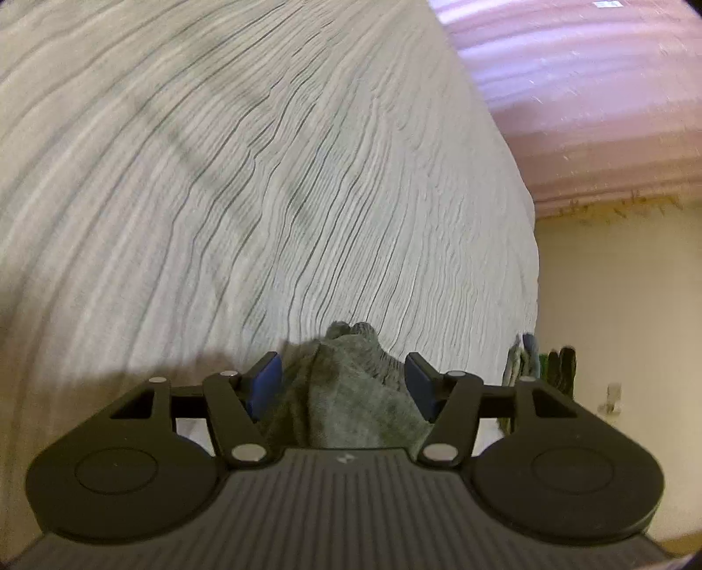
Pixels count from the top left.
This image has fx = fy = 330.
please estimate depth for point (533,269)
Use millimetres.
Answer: 1018
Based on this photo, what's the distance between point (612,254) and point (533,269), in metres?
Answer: 1.246
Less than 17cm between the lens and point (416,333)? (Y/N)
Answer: N
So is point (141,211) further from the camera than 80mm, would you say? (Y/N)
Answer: Y
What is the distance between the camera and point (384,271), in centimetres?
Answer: 31.5
